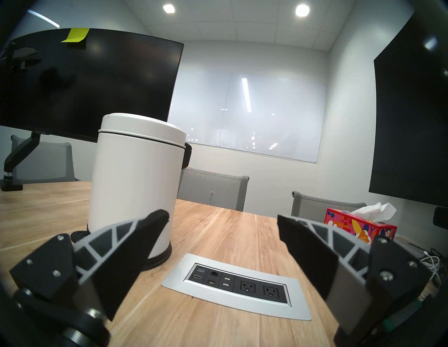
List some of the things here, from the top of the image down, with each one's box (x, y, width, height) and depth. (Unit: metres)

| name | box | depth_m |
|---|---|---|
| whiteboard | [168, 70, 158, 92] | 2.475 |
| white trash can | [88, 113, 103, 157] | 0.265 |
| gray mesh chair | [177, 167, 72, 44] | 0.995 |
| gray mesh chair | [291, 191, 76, 32] | 0.865 |
| red tissue box | [324, 208, 73, 36] | 0.448 |

